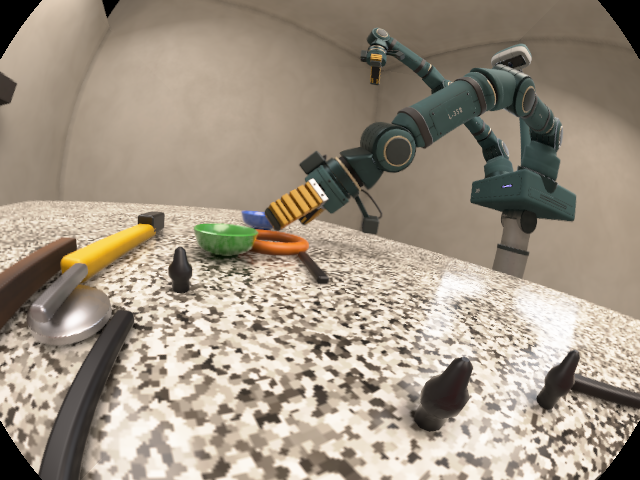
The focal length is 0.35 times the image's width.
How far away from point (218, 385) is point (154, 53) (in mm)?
2488

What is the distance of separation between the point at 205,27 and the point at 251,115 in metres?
1.166

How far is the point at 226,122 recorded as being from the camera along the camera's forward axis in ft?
5.545

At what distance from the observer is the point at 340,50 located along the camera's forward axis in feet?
6.868

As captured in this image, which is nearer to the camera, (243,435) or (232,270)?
(243,435)

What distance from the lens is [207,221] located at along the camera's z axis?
44.3 cm

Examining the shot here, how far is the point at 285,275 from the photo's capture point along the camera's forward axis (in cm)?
19.7

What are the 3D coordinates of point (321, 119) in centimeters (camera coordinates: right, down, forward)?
(1.7, -134.0, 221.4)

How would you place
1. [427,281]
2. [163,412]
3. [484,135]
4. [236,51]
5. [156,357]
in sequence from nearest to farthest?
[163,412] < [156,357] < [427,281] < [484,135] < [236,51]

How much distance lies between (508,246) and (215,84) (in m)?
2.370

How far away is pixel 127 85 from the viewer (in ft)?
3.442

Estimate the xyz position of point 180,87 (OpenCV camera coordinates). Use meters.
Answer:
(-1.232, -1.346, 1.350)

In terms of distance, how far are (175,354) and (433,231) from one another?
2281 mm

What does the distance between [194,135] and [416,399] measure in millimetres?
2113

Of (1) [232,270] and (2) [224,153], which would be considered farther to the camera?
(2) [224,153]

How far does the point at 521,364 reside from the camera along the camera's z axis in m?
0.078

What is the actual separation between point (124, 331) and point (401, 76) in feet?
10.750

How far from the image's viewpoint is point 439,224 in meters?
1.955

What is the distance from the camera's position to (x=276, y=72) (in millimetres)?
1791

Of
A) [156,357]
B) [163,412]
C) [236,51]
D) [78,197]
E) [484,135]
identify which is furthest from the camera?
[236,51]

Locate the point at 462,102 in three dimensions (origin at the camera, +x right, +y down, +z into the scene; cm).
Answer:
(21.8, -21.0, 24.3)

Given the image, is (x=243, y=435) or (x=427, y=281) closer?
(x=243, y=435)

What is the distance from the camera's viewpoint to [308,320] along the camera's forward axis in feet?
0.410
